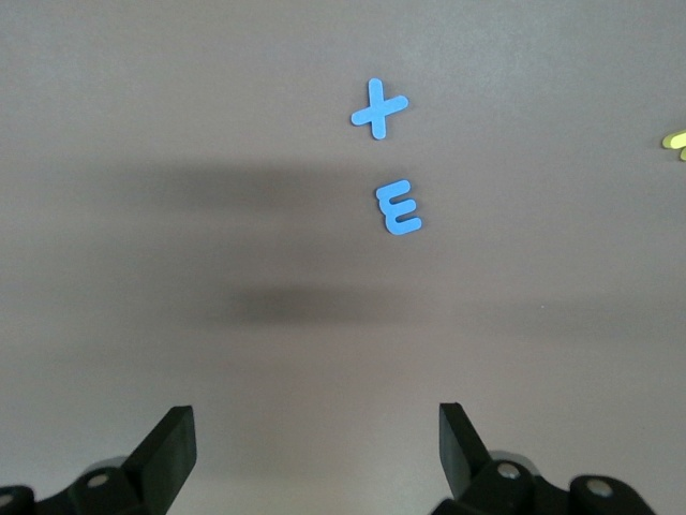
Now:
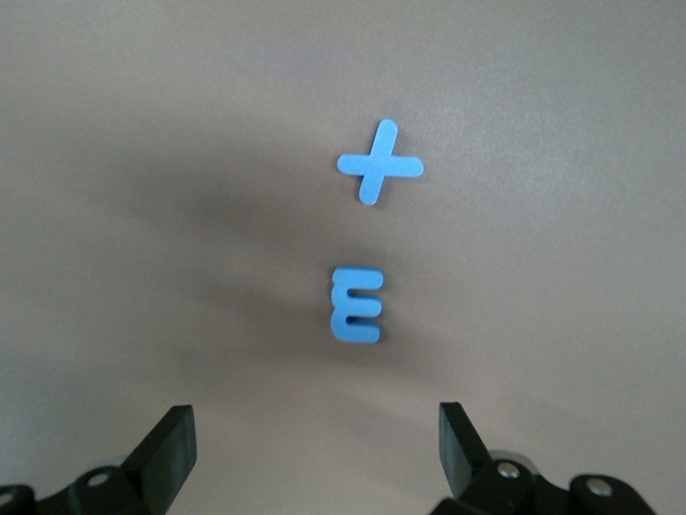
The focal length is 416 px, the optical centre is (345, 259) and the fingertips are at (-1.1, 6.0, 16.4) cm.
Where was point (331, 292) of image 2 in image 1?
[379, 206]
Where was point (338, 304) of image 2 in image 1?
[386, 212]
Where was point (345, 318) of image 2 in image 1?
[395, 219]
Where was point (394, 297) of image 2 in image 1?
[422, 194]
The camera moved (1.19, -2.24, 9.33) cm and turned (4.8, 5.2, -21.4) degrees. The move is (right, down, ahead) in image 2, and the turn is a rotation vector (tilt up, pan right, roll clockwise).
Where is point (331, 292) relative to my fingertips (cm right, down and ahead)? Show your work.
Same point in image 1: (379, 206)
Lens distortion: small
With the camera's turn undone = (379, 206) rotated by (-4.8, -5.2, 21.4) degrees = (352, 249)
Disparity in y = 249 - 292 = -43 px
Pixels from centre = 249 - 259 = -10 px
Depth = (focal length * move down - pixels from centre * move ahead) / disparity = (416 * (-2.24) - (-10) * 9.33) / (-43) = (-931.84 - (-93.3)) / (-43) = -838.54 / (-43) = 19.5 cm
Right of the camera = (x - centre x) * depth / focal length = (331 - 345) * 19.5 / 416 = -0.7 cm
Down from the camera = (y - centre y) * depth / focal length = (292 - 259) * 19.5 / 416 = 1.5 cm
From the fingertips = (right, down, depth) - fingertips = (-0.7, 1.5, 19.5) - (-1.1, 6.0, 16.4) = (0.4, -4.5, 3.1) cm
Between the fingers? no
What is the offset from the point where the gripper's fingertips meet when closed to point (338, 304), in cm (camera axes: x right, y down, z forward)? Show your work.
Same point in image 1: (386, 212)
Lens distortion: small
With the camera's turn undone = (386, 212) rotated by (-4.8, -5.2, 21.4) degrees = (357, 257)
Disparity in y = 257 - 304 = -47 px
Pixels from centre = 257 - 259 = -2 px
Depth = (focal length * move down - pixels from centre * move ahead) / disparity = (416 * (-2.24) - (-2) * 9.33) / (-47) = (-931.84 - (-18.66)) / (-47) = -913.18 / (-47) = 19.4 cm
Right of the camera = (x - centre x) * depth / focal length = (338 - 345) * 19.4 / 416 = -0.3 cm
Down from the camera = (y - centre y) * depth / focal length = (304 - 259) * 19.4 / 416 = 2.1 cm
From the fingertips = (right, down, depth) - fingertips = (-0.3, 2.1, 19.4) - (-1.1, 6.0, 16.4) = (0.8, -3.9, 3.0) cm
Between the fingers? no
